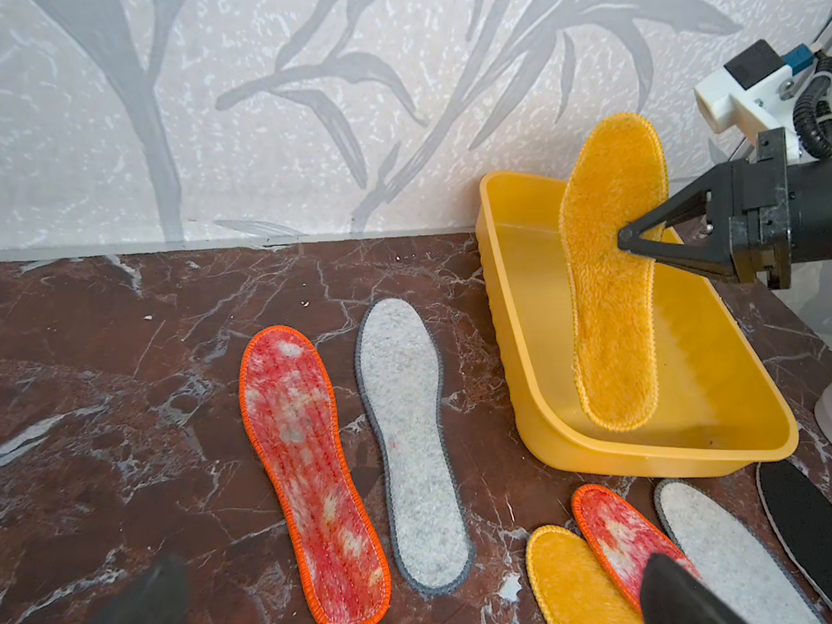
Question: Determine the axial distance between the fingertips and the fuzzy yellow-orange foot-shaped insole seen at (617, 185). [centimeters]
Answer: 30.0

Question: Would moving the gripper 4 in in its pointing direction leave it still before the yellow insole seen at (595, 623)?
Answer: yep

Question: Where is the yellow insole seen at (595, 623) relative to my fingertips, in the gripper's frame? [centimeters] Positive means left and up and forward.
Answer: -12.4, -22.7, 12.9

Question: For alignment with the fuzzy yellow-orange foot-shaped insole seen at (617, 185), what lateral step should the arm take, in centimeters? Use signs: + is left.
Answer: -15.8

